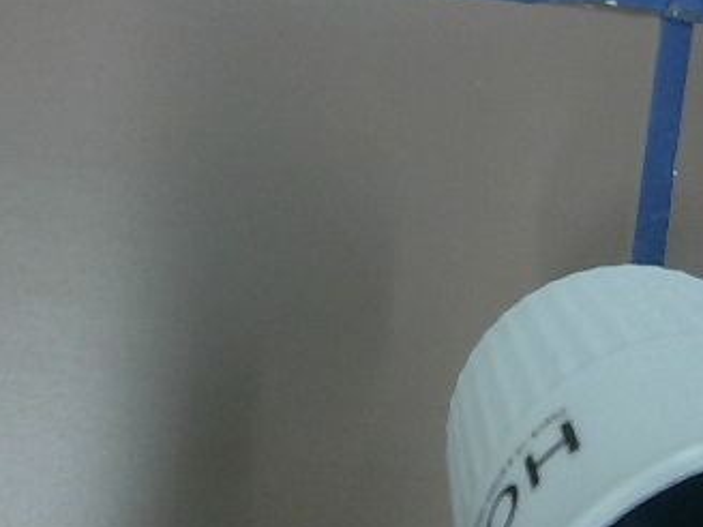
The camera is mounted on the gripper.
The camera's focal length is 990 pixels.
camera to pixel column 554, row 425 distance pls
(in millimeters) 151
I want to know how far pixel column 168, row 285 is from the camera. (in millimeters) 293
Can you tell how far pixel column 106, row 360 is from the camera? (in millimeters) 293
